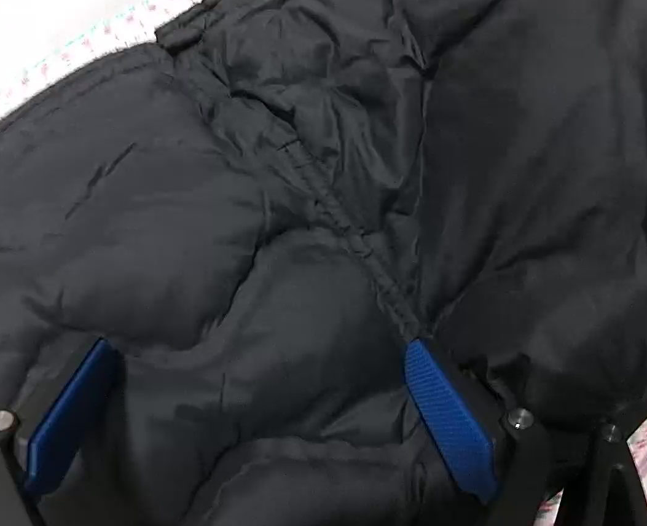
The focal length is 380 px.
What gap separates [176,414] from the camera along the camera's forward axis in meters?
0.11

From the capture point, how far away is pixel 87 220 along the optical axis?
0.14 metres

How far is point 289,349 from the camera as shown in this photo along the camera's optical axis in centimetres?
11.8

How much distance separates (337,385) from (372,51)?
0.466ft

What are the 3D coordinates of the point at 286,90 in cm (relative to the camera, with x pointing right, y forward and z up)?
(-1.5, 16.4, 8.1)

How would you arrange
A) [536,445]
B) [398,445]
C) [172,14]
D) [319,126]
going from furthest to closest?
1. [172,14]
2. [319,126]
3. [398,445]
4. [536,445]

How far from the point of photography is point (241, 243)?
0.13m

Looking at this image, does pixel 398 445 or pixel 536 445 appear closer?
pixel 536 445

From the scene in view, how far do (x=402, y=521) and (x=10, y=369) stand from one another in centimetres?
14.9

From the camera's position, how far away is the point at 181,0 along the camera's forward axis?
0.959 feet

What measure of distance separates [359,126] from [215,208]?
7.0 cm

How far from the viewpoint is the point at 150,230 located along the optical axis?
0.13 metres

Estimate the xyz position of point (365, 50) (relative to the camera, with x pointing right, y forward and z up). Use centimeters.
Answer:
(2.3, 15.6, 9.7)

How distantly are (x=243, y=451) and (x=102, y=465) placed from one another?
1.84 inches

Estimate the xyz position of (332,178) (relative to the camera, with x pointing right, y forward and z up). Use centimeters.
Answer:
(0.4, 15.2, 3.4)

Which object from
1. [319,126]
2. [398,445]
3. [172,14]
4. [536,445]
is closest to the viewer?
[536,445]

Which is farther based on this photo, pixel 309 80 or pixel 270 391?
pixel 309 80

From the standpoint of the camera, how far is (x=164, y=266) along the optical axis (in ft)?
0.41

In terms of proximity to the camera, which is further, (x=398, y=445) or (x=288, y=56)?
(x=288, y=56)

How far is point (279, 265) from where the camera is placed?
0.13 metres

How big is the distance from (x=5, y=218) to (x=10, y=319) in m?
0.06

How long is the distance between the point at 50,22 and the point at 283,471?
59.1 centimetres

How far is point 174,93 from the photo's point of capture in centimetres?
17.3
